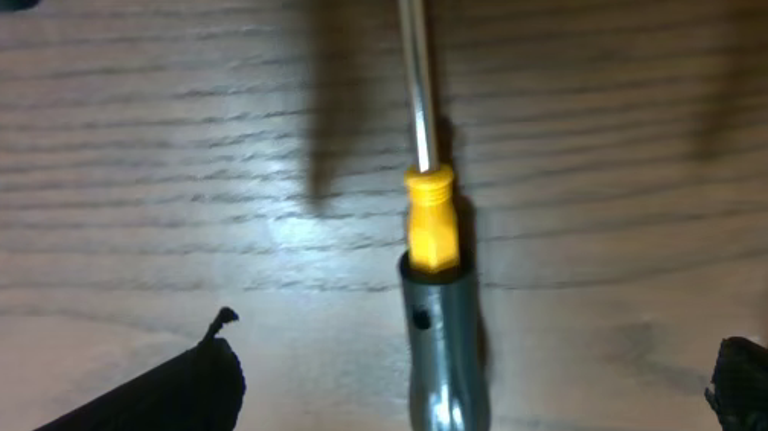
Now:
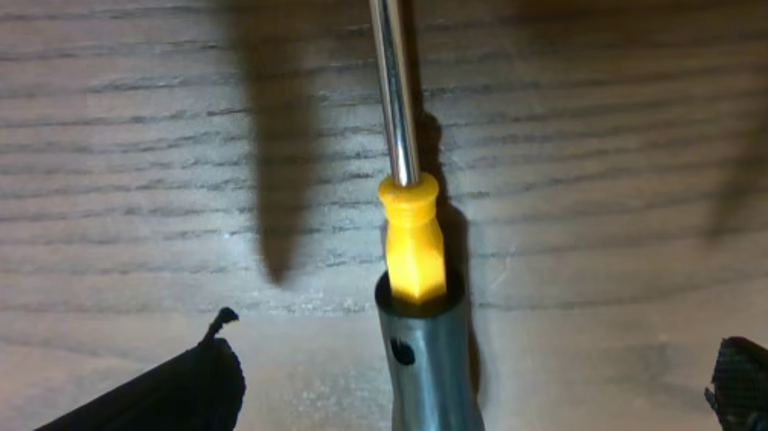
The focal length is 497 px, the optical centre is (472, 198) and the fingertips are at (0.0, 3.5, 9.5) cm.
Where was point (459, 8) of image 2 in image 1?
[471, 30]
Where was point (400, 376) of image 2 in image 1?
[417, 341]
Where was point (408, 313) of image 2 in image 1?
[426, 281]
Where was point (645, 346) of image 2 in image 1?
[631, 325]
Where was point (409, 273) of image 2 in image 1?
[427, 245]
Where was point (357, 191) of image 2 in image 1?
[384, 180]
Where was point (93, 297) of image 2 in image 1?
[156, 276]
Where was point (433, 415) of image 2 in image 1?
[446, 378]
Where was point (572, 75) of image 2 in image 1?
[561, 83]
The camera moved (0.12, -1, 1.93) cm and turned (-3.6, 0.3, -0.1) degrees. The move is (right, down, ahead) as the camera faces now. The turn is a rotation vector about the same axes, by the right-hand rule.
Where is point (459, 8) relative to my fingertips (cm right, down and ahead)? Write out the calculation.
Same point in image 1: (471, 30)
Lens distortion: small
Without the rotation = (471, 30) rotated by (3.6, -0.3, 0.1) degrees = (469, -6)
Parallax in y = -6 - 8 = -14 px
Pixels from centre = -6 - 198 = -204 px
Depth = (focal length × move down - pixels from centre × move ahead) / parallax = (497 × (-1) - (-204) × 1.93) / (-14) = (-497 - (-393.72)) / (-14) = -103.28 / (-14) = 7.4 cm
Right of the camera = (x - centre x) × depth / focal length = (459 - 472) × 7.4 / 497 = -0.2 cm
Down from the camera = (y - centre y) × depth / focal length = (8 - 198) × 7.4 / 497 = -2.8 cm
From the fingertips = (right, down, depth) - fingertips = (-0.2, -2.8, 7.4) - (0.0, 3.5, 9.5) = (-0.2, -6.3, -2.1) cm
If I closed now, would that point be between the fingertips? no
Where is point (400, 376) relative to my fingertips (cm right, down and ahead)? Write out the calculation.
Same point in image 1: (417, 341)
Lens distortion: small
Without the rotation = (417, 341) rotated by (3.6, -0.3, 0.1) degrees = (415, 308)
Parallax in y = 308 - 376 = -68 px
Pixels from centre = 308 - 198 = 110 px
Depth = (focal length × move down - pixels from centre × move ahead) / parallax = (497 × (-1) - 110 × 1.93) / (-68) = (-497 - 212.3) / (-68) = -709.3 / (-68) = 10.4 cm
Right of the camera = (x - centre x) × depth / focal length = (400 - 472) × 10.4 / 497 = -1.5 cm
Down from the camera = (y - centre y) × depth / focal length = (376 - 198) × 10.4 / 497 = 3.7 cm
From the fingertips = (right, down, depth) - fingertips = (-1.5, 3.7, 10.4) - (0.0, 3.5, 9.5) = (-1.5, 0.2, 0.9) cm
If I closed now, would that point be between the fingertips? maybe
